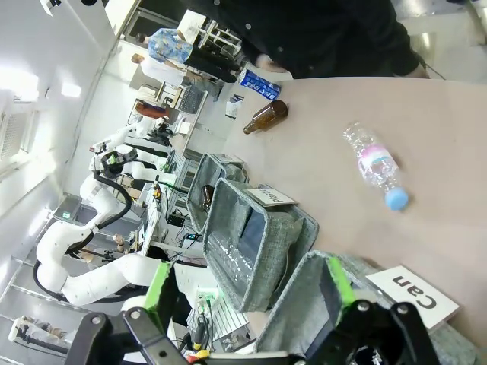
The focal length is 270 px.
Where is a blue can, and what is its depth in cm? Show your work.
Pixel: (260, 84)
Edge pixels: (240, 75), (279, 95)
Apparent size = sqrt((279 - 240)^2 + (95 - 75)^2) = 44 px
True size: about 13.3 cm
Depth = focal length * true size / apparent size = 270 * 13.3 / 44 = 81.6 cm
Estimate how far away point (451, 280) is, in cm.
24.9
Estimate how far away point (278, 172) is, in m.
0.685
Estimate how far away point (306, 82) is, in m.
0.691
